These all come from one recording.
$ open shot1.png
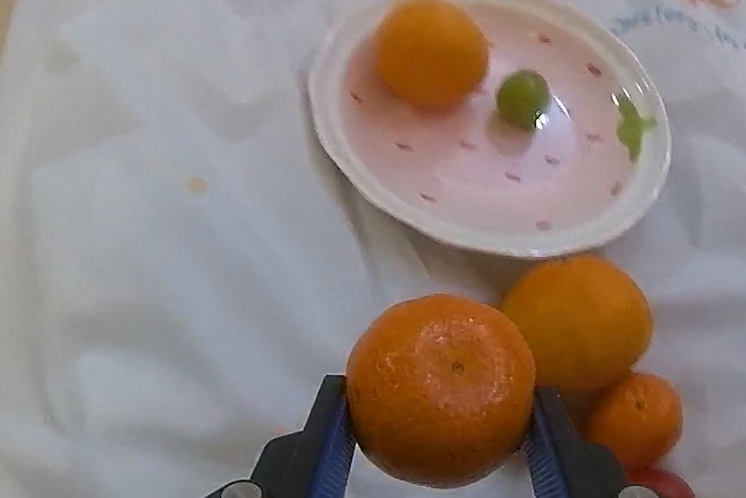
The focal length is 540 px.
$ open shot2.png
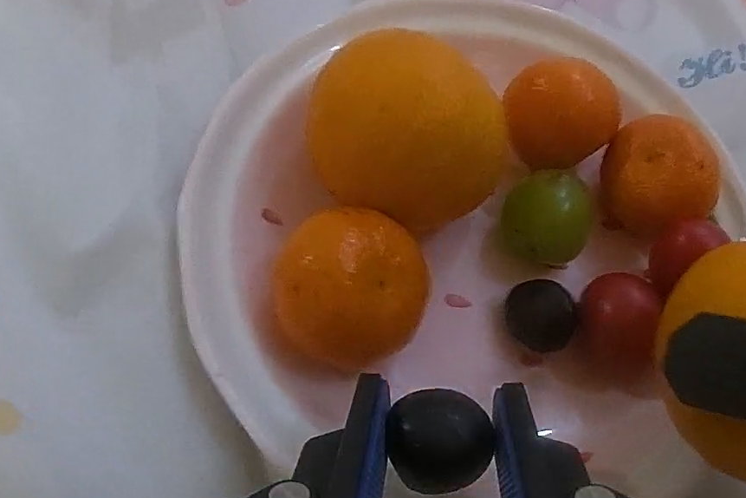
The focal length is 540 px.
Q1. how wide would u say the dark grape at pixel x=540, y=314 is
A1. approx. 2.3cm

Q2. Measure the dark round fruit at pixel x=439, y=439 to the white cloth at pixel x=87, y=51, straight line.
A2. approx. 19.5cm

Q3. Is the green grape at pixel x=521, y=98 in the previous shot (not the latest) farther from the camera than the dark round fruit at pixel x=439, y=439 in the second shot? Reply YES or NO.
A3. YES

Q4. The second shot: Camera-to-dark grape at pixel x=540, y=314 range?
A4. approx. 16.0cm

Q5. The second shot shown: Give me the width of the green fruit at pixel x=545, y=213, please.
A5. approx. 3.1cm

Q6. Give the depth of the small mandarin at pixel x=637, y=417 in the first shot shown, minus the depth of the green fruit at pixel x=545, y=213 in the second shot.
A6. 3.4cm

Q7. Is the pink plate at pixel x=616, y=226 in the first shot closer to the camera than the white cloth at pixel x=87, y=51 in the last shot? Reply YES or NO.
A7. NO

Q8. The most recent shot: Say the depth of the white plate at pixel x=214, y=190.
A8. approx. 14.7cm

